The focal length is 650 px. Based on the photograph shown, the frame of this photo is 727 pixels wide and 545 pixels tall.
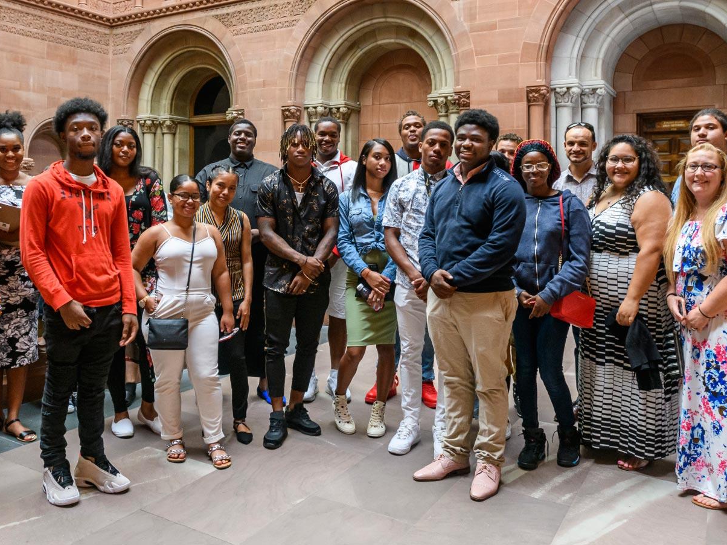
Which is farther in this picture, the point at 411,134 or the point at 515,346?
the point at 411,134

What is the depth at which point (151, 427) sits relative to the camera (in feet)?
12.4

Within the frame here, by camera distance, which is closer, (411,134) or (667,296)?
(667,296)

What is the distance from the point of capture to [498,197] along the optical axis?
9.53ft

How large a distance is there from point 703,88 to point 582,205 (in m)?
8.26

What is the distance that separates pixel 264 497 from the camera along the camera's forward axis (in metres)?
2.88

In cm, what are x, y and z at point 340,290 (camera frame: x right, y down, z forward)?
(-15, 11, 401)

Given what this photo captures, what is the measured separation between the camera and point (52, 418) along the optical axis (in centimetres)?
277

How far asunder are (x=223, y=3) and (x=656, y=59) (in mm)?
7225

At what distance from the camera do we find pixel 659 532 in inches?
105

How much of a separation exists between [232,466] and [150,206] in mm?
1585

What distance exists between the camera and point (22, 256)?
8.38 feet

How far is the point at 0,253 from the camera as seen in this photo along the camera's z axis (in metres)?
3.42

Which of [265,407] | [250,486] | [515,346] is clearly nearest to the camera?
[250,486]

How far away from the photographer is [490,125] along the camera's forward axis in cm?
305

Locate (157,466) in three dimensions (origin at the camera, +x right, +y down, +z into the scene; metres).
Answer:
(-1.04, 0.98, 3.21)

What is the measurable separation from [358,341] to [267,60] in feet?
28.8

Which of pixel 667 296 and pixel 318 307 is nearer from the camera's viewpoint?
pixel 667 296

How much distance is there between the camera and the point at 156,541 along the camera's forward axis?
243 cm

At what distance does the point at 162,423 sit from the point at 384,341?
131 cm

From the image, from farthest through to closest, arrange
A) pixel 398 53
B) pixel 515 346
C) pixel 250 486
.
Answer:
1. pixel 398 53
2. pixel 515 346
3. pixel 250 486

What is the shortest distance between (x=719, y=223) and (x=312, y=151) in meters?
2.02

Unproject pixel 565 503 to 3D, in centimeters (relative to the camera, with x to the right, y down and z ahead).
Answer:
(87, 100, 292)
